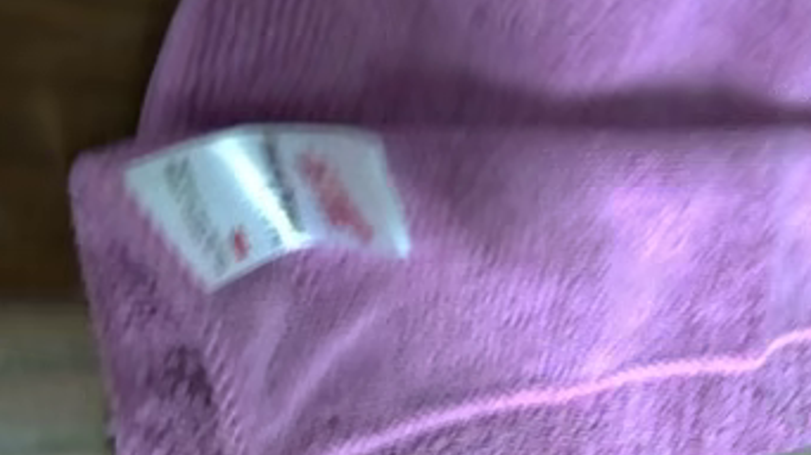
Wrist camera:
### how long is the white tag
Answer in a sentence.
The span of the white tag along its longest direction is 3.7 cm.

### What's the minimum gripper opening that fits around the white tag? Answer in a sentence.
From the image, the width of the white tag is estimated at 2.0 cm.

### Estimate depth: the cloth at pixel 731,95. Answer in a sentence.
The distance from the camera to the cloth at pixel 731,95 is 17.6 cm.

